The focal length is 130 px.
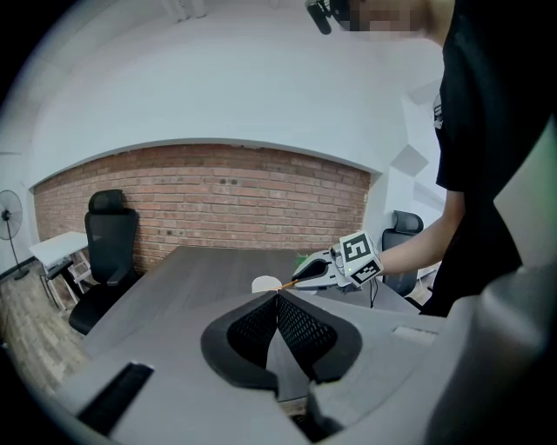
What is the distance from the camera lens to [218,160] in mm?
742

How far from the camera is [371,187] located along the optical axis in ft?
3.139

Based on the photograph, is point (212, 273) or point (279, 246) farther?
point (279, 246)

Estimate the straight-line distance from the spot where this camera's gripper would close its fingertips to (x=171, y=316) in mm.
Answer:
436

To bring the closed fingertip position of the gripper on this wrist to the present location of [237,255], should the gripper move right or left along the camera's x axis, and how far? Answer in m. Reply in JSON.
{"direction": "left", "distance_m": 0.261}

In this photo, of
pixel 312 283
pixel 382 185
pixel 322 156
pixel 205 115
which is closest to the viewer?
pixel 312 283

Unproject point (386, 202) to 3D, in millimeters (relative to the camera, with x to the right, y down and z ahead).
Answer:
(820, -143, 820)

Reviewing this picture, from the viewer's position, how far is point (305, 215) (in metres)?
0.927

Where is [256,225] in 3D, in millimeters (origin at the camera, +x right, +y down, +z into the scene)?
(-147, 25, 875)

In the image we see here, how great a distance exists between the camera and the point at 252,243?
89.8 centimetres

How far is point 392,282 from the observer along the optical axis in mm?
740

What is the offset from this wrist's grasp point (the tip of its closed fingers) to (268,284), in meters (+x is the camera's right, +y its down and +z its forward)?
(-0.043, 0.174, 0.334)

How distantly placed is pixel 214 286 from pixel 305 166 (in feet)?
2.871

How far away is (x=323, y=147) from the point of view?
27.51 inches

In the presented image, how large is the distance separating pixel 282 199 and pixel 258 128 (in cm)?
45.7

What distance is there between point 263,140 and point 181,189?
601 millimetres

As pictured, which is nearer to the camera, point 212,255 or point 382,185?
point 212,255

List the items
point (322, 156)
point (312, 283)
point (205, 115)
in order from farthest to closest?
point (322, 156)
point (205, 115)
point (312, 283)

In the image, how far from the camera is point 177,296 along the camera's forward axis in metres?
0.379

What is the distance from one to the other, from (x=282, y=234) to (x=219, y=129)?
0.760 m

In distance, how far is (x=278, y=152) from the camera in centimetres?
79.8

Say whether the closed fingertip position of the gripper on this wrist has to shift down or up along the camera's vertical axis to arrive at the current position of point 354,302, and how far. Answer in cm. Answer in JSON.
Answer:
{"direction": "down", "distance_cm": 28.3}

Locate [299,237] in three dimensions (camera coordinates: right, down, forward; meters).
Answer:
(0.160, 0.118, 0.956)

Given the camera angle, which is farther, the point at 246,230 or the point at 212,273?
the point at 246,230

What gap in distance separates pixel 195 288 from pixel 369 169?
127.3cm

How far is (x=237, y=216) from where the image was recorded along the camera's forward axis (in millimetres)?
840

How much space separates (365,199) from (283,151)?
0.799m
